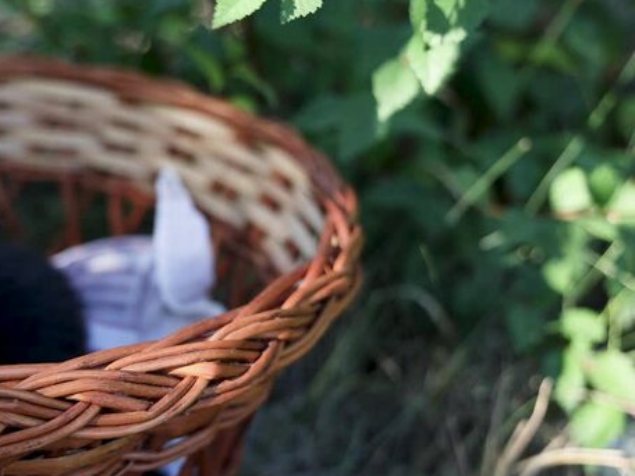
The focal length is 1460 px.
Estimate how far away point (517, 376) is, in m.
0.878
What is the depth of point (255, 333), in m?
0.586
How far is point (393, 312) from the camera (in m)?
0.944
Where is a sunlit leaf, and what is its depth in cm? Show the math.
Position in the image: (394, 88)
Edge pixels: (383, 120), (403, 59)
Size in pixels = √((403 − 383)² + (120 − 59)²) = 64 px
True size ≈ 3.1 cm
Depth = focal length × true size ÷ size in pixels = 1460 × 3.1 ÷ 64 = 70.7 cm
